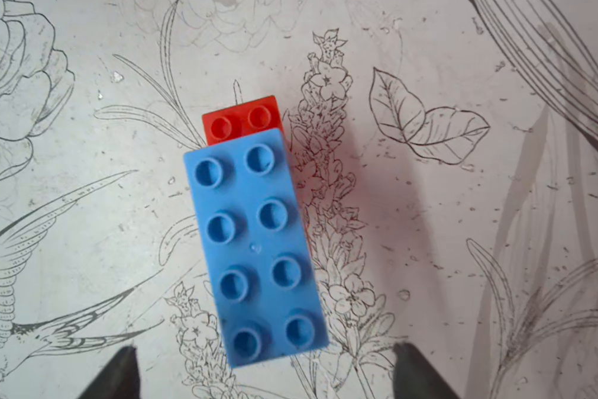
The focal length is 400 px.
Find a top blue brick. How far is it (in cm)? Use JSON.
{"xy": [254, 240], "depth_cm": 12.2}
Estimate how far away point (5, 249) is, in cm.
22.9
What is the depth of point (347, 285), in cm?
21.2
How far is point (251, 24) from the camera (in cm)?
22.3
